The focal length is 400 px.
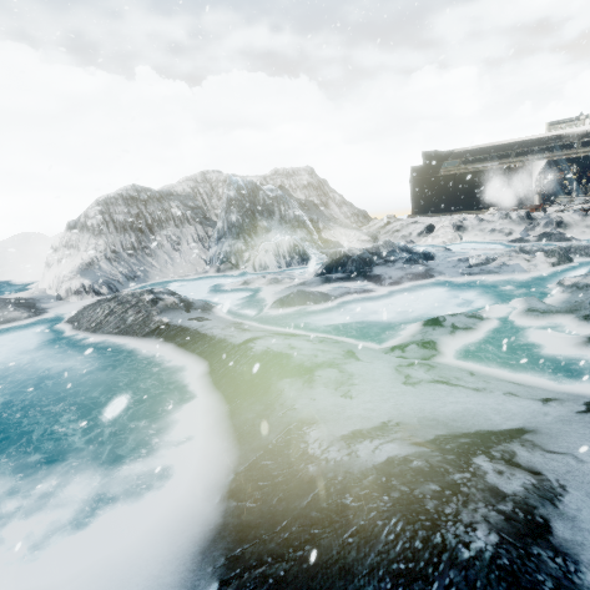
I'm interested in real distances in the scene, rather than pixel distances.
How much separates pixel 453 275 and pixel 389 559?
11.8m

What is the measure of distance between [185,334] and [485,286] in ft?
29.7

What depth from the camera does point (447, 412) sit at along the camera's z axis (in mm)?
5092

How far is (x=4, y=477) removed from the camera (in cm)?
616

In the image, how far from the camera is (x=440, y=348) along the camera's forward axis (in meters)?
7.81

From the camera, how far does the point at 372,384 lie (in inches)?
240

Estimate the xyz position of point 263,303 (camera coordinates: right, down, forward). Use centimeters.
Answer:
(-101, 25, 1339)

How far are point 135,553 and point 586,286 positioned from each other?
1099cm

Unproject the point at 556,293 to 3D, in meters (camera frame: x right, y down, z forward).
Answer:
(6.99, -0.05, 10.28)

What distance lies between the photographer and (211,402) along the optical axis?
23.1 ft

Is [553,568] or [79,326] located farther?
[79,326]

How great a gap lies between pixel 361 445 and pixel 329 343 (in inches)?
150

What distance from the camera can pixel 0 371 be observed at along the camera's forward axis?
1085cm

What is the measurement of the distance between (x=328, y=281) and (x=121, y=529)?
36.1 feet

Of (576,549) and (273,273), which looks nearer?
(576,549)

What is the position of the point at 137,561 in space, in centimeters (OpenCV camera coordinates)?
(-151, 258, 417)

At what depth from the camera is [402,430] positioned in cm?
467

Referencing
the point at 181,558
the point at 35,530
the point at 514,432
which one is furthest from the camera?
the point at 35,530

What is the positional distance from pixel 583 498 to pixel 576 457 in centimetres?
67

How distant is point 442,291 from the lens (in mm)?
12661

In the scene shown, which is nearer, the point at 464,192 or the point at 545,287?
the point at 545,287

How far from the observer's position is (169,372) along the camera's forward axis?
29.2 feet

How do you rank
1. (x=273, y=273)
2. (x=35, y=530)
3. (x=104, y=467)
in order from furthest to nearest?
(x=273, y=273)
(x=104, y=467)
(x=35, y=530)
